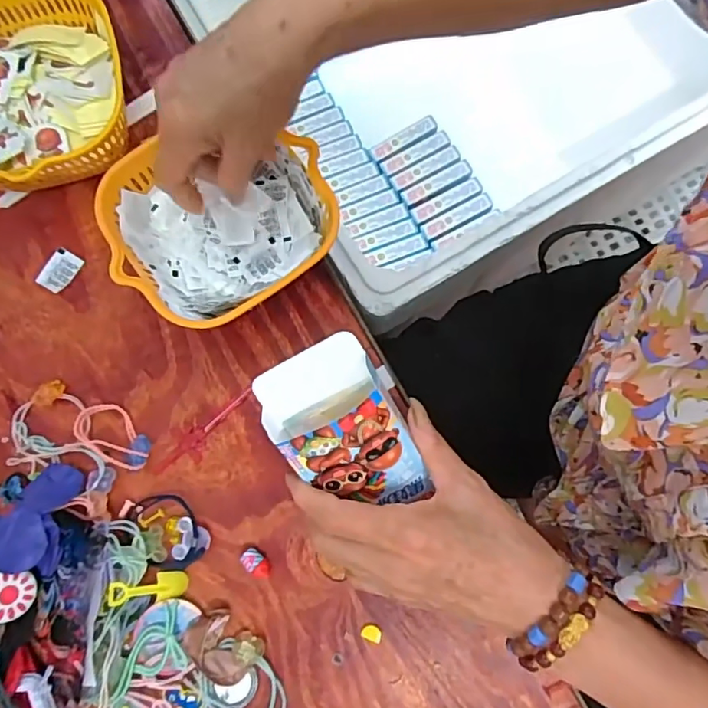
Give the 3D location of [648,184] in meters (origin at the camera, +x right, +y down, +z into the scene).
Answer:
(0.402, -0.232, 0.725)

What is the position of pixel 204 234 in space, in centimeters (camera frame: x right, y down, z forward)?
(-10.4, -8.4, 37.2)

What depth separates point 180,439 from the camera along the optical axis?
376 millimetres

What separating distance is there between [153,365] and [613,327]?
0.312 meters

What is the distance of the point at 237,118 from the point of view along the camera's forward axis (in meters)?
0.295

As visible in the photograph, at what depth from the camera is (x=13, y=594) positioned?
0.325 metres

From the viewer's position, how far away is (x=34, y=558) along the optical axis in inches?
13.03

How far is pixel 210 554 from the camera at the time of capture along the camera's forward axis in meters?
0.360

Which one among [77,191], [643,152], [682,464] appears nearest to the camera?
[682,464]

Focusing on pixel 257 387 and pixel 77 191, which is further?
pixel 77 191

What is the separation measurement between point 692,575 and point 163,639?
304 mm

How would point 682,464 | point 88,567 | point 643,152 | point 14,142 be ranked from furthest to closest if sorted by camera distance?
1. point 643,152
2. point 14,142
3. point 88,567
4. point 682,464

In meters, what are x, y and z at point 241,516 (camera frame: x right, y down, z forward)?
(-0.077, 0.111, 0.363)

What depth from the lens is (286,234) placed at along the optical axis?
1.195 feet

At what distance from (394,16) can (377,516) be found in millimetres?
262

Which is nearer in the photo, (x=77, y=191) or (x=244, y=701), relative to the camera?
(x=244, y=701)

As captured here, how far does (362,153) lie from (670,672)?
22.85 inches

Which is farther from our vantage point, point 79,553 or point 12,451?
point 12,451

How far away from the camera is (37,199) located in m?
0.416

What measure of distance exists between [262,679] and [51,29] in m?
0.486

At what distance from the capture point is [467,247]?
0.483 meters

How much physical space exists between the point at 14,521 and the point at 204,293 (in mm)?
187

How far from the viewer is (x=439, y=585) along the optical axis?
0.273 meters
